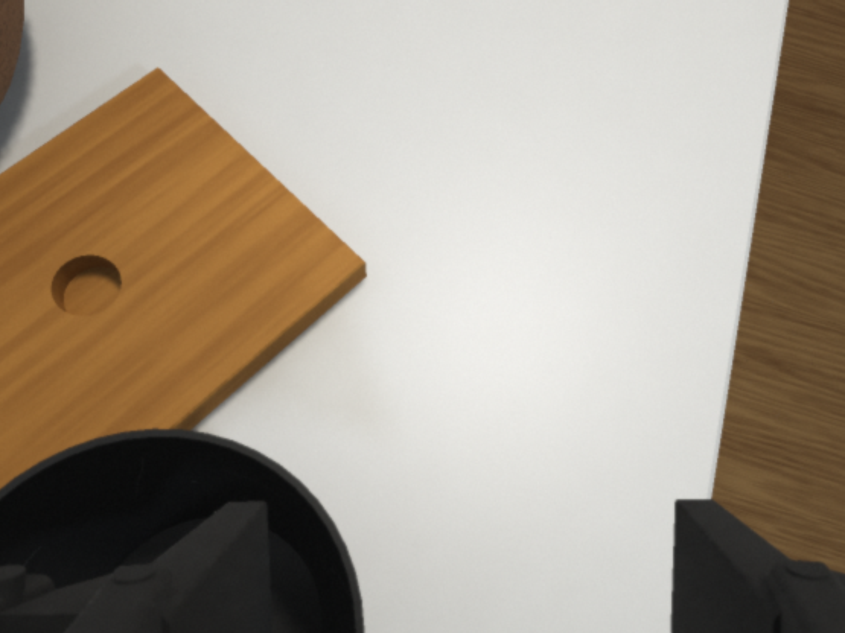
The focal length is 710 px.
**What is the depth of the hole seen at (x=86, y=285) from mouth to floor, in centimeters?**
about 0.7 centimetres

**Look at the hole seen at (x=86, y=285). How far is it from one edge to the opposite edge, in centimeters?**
about 1.6 centimetres

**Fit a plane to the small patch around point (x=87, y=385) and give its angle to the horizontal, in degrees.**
about 0 degrees

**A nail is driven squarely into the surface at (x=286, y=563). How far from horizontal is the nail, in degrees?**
about 90 degrees

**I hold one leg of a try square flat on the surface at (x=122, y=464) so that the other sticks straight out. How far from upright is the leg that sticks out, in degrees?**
about 82 degrees

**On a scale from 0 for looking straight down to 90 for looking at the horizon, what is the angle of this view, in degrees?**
about 21 degrees

